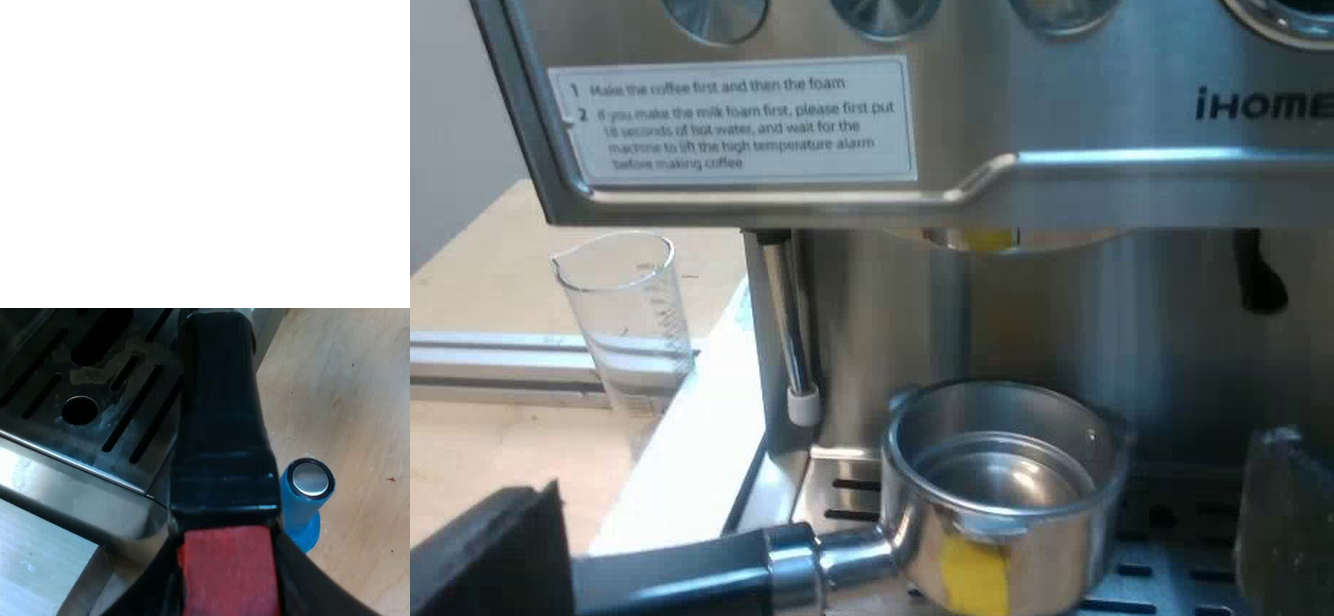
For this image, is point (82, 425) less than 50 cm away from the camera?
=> yes
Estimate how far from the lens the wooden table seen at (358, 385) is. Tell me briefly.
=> Its depth is about 31.0 cm.
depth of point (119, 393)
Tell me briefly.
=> Estimated at 21.8 cm.
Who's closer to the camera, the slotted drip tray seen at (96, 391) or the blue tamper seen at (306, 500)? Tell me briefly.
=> The blue tamper is closest.
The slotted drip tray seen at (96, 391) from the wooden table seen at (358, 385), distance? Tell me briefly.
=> I get 20.5 cm.
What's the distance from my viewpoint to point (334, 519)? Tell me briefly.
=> 25.6 cm, roughly.
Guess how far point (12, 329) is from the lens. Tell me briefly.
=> It's roughly 22.1 cm from the lens.
